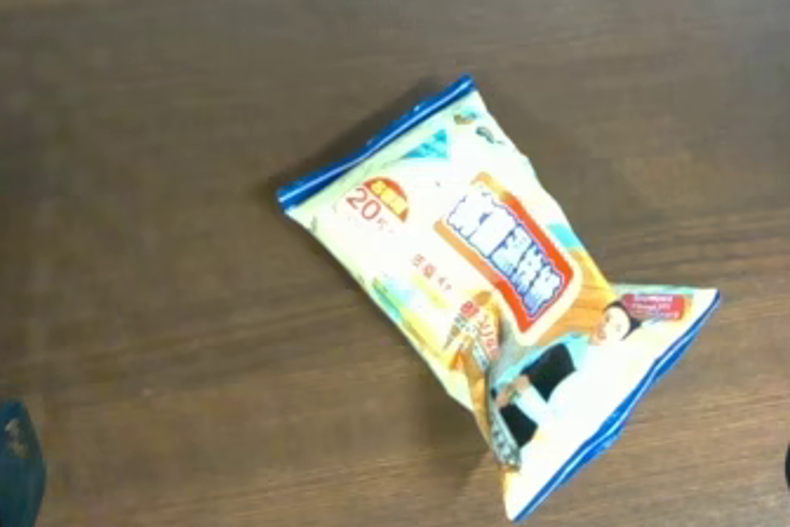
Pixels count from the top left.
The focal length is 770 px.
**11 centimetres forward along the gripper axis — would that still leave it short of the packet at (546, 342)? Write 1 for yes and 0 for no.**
1

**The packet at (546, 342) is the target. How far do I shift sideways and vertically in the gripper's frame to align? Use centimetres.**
6.0 centimetres right and 16.0 centimetres down

